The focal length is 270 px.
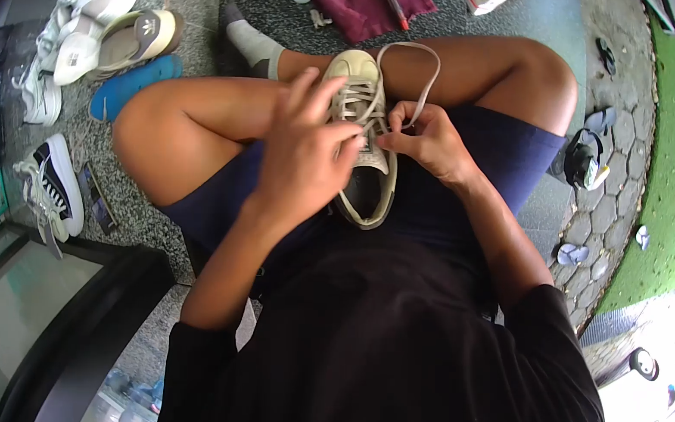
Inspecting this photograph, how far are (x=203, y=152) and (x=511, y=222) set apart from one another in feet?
1.317

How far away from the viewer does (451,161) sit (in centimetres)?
27.5

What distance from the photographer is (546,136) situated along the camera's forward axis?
0.819 ft

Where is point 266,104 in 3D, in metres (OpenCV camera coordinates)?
(-0.090, -0.135, 0.305)

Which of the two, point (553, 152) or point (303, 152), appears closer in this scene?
point (303, 152)

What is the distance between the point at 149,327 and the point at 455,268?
0.801 meters

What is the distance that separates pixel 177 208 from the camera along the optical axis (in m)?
0.325

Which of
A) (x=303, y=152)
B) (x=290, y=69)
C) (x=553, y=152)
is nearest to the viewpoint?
(x=303, y=152)

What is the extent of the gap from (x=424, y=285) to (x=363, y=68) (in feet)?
0.944

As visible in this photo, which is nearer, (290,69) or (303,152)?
(303,152)

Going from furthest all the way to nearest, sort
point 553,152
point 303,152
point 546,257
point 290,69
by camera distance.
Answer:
point 546,257, point 290,69, point 553,152, point 303,152

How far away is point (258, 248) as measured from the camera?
26.3 cm

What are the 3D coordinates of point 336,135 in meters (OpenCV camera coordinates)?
(-0.002, -0.074, 0.253)

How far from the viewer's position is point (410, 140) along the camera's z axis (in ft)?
0.924

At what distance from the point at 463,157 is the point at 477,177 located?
0.029m

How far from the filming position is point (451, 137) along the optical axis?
10.95 inches

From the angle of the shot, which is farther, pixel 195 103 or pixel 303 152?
pixel 195 103

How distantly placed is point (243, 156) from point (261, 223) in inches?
4.82

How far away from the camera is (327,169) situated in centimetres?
25.5

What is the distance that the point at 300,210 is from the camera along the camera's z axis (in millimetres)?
256

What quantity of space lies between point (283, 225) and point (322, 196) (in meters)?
0.048

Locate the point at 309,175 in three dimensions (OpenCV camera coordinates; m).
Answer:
(-0.026, -0.033, 0.244)

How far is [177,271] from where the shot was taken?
0.454m
